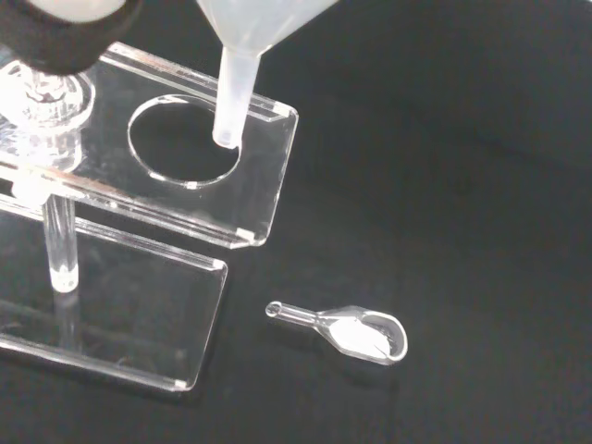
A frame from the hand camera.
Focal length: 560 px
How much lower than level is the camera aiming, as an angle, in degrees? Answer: 54 deg
